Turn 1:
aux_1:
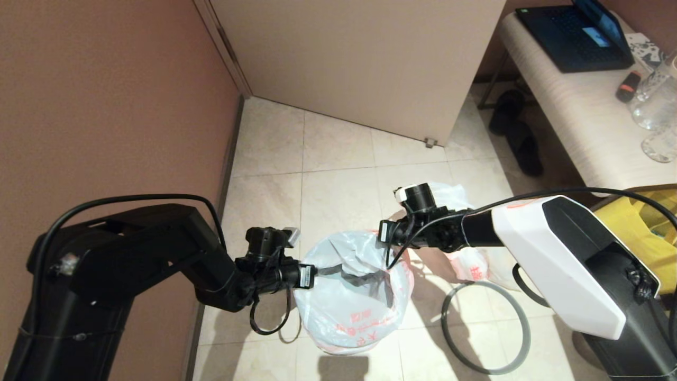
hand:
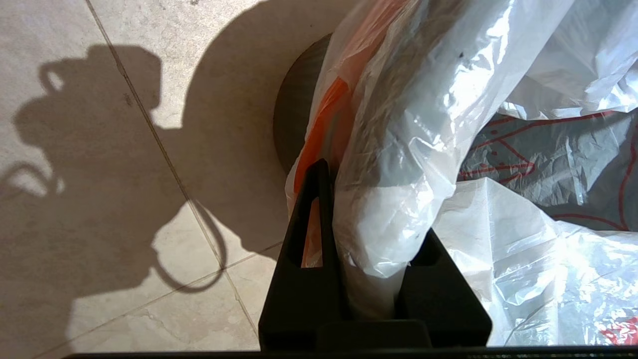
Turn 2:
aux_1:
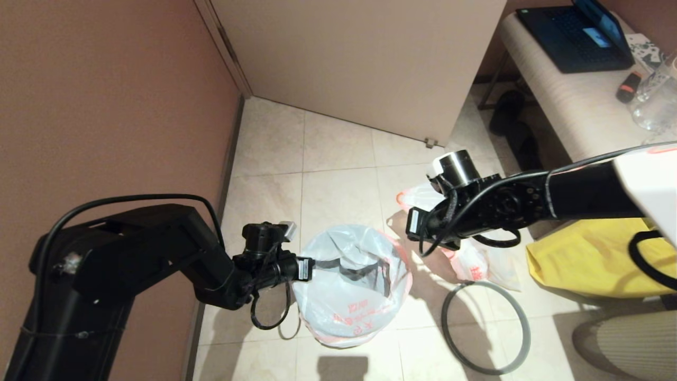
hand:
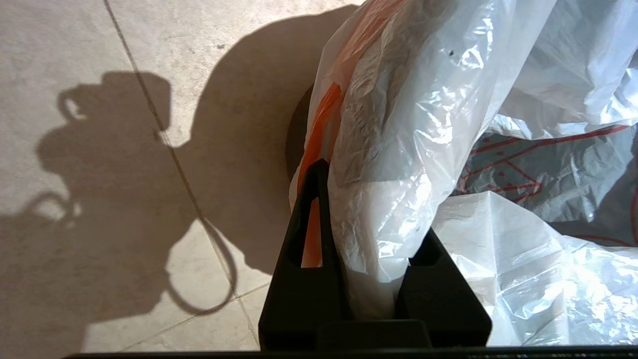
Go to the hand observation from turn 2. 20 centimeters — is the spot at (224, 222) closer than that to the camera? nope
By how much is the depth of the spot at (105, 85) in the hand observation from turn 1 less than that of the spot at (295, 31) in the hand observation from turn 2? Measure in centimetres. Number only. 5.2
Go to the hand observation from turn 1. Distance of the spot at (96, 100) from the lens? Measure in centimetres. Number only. 26.8
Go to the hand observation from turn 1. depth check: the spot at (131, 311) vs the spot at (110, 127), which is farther spot at (131, 311)
